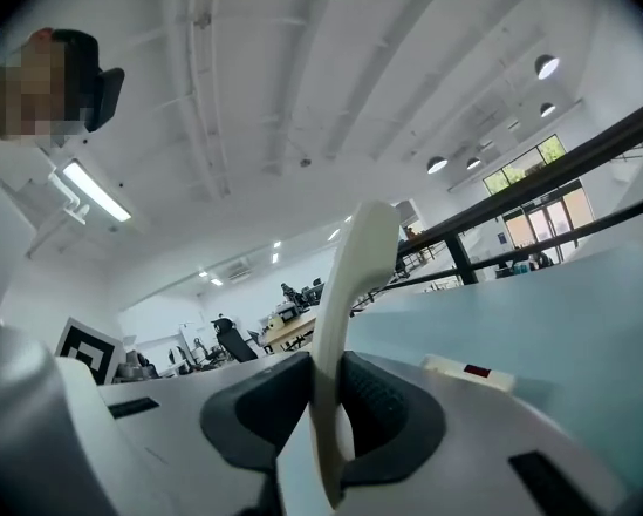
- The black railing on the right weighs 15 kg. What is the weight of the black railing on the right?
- The black railing weighs 15 kg.
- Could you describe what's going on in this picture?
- A gripper with black jaws holds a long, curved off-white object upright in front of the camera. Behind it is a bright, white-walled office with desks, an office chair and a black railing. Part of a person with a blurred face shows at the upper left.
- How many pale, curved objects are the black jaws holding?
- The jaws are holding one pale, curved object.
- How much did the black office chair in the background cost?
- Can't tell from the photo.
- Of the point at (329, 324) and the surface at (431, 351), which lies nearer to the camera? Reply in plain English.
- Looking at the point at (329, 324) and the surface at (431, 351), the camera sits closer to the point at (329, 324).
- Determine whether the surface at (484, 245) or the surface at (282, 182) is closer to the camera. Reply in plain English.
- Between the surface at (484, 245) and the surface at (282, 182), the one that comes first in depth is the surface at (282, 182).
